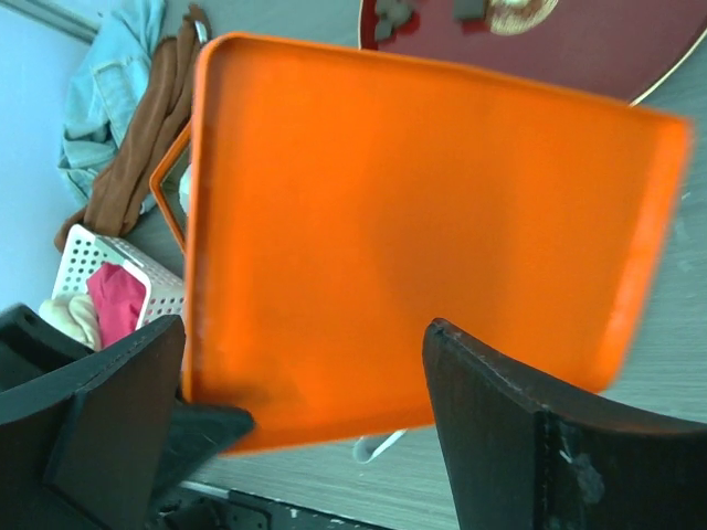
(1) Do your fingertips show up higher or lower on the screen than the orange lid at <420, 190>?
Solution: Lower.
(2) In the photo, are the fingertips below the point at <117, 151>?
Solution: Yes.
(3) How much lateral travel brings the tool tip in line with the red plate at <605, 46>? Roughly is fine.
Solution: Right: 24 centimetres.
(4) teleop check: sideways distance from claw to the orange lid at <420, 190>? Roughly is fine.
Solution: Right: 6 centimetres.
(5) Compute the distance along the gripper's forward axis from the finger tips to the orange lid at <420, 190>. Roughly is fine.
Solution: Approximately 10 centimetres.
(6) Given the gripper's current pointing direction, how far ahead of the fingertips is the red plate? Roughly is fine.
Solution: Approximately 30 centimetres.
